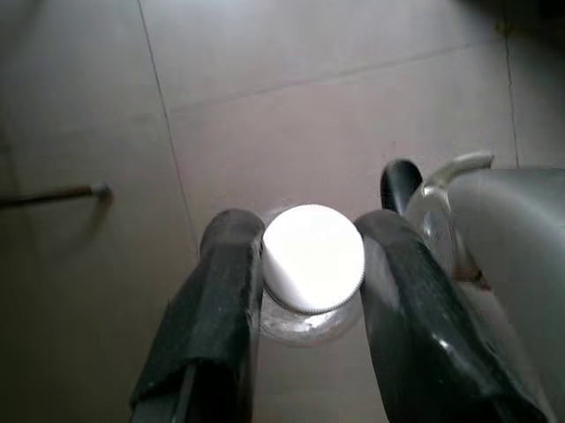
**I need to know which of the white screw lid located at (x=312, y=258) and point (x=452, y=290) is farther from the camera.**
the white screw lid located at (x=312, y=258)

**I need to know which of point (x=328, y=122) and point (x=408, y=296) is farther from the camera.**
point (x=328, y=122)

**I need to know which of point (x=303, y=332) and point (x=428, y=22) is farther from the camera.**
point (x=428, y=22)

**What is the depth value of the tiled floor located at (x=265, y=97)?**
approx. 609 millimetres

